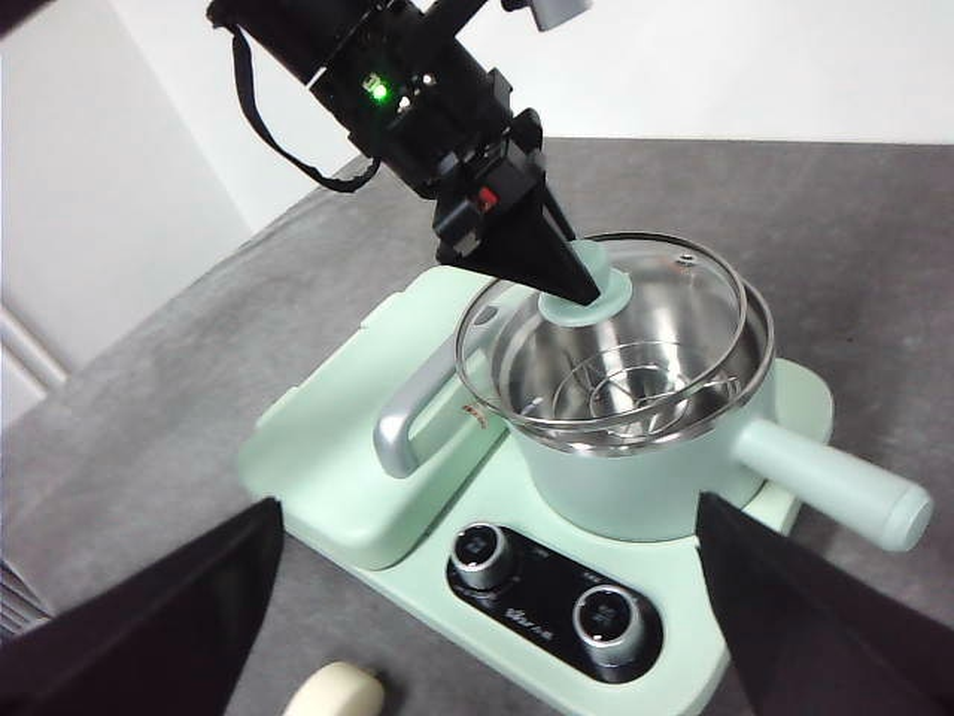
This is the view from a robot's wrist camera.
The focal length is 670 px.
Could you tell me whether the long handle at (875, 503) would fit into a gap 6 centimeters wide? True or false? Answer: True
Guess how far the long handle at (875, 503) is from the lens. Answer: 28.4 centimeters
